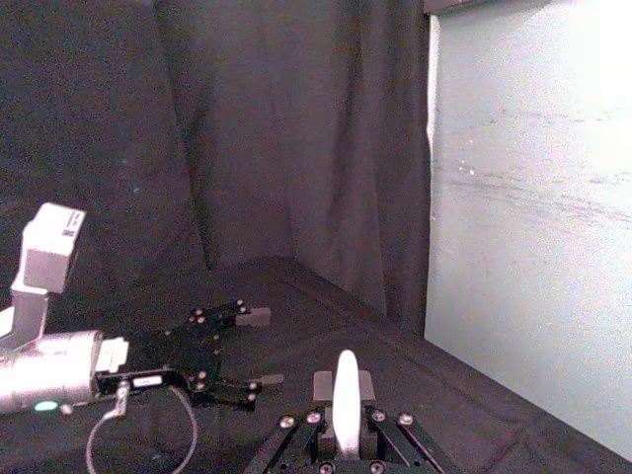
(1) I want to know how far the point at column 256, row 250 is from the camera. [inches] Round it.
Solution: 34 inches
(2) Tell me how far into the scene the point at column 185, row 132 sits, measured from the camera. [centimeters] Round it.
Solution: 72 centimeters
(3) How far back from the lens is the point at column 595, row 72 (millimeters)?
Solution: 563 millimeters
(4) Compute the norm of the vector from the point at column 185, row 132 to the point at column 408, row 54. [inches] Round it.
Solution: 18 inches
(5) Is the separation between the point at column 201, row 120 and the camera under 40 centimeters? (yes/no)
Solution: No
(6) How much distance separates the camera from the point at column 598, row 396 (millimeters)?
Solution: 660 millimeters
